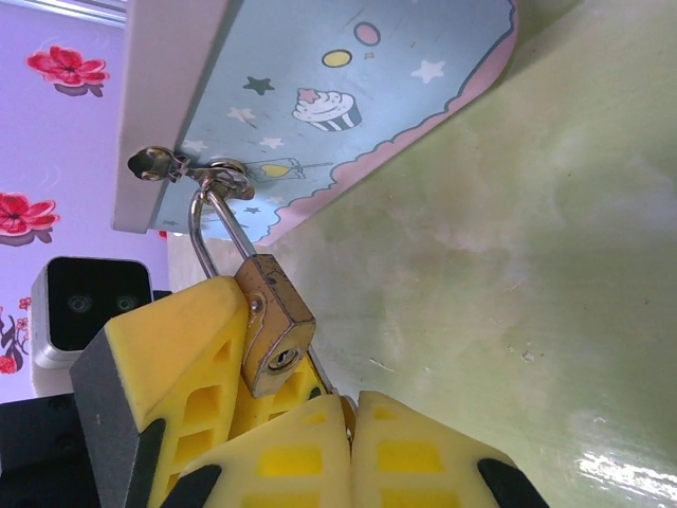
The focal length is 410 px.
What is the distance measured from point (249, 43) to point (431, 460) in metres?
0.092

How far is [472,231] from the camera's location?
0.126 metres

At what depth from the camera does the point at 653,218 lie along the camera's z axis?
8.4cm

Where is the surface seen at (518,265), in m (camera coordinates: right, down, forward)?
(0.048, 0.003, 0.112)

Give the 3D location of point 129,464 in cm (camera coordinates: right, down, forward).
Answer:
(-4.9, 4.8, 9.4)

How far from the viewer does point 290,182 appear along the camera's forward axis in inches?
6.50

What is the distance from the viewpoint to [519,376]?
0.369 ft

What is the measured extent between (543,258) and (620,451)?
0.152 feet

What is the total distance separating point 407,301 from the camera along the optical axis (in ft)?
0.503

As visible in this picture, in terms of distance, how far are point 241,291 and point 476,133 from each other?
0.083 metres

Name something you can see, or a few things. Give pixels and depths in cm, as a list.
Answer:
- tiny brass-gold padlock [275,330]: 9.9 cm
- thin dark-grey key [348,414]: 8.1 cm

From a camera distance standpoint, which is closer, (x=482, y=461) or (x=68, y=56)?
(x=482, y=461)

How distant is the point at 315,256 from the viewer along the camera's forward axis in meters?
0.217

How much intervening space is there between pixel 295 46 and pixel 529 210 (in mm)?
72

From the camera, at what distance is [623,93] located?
0.088 metres

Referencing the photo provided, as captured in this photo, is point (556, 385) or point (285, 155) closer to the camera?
point (556, 385)

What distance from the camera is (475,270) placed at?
0.411ft

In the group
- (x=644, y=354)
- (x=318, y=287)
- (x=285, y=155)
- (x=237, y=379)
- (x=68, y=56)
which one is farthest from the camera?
(x=68, y=56)
